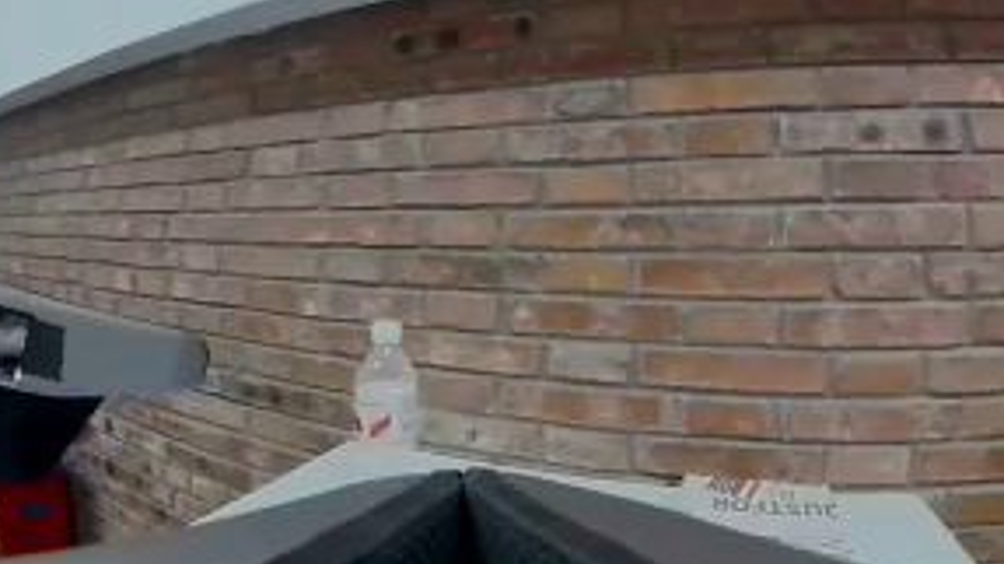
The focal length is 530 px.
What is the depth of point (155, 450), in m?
1.01
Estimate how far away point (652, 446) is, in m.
0.64
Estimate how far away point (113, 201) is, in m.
1.11
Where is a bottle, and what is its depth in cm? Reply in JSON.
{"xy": [383, 383], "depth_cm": 55.0}
